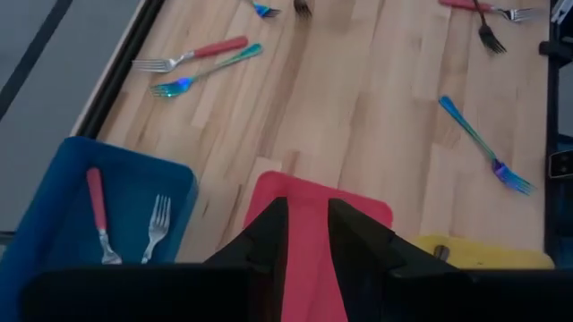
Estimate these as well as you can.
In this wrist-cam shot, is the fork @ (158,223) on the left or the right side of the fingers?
left
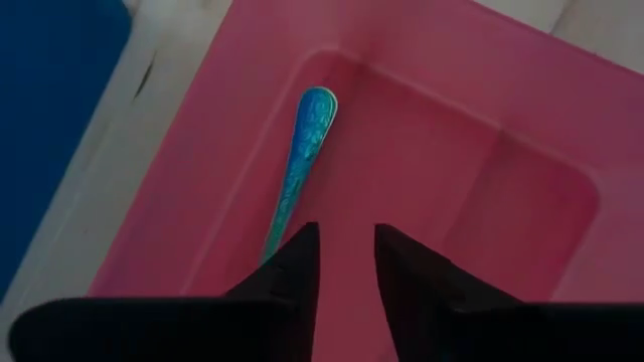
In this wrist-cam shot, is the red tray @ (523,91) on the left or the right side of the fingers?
right
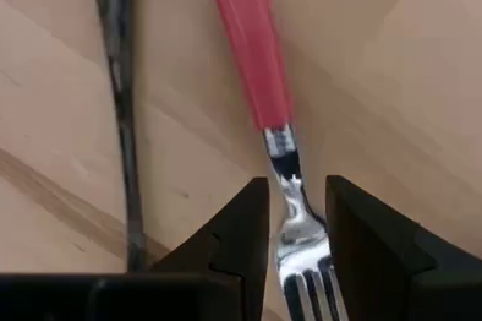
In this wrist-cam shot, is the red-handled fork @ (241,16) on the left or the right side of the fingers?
left
